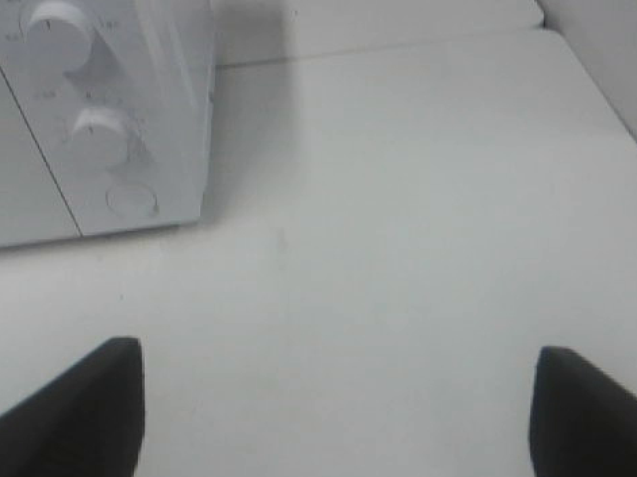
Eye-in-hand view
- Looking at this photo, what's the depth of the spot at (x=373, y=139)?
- about 580 mm
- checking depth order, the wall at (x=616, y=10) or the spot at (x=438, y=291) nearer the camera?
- the spot at (x=438, y=291)
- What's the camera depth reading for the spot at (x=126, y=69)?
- about 415 mm
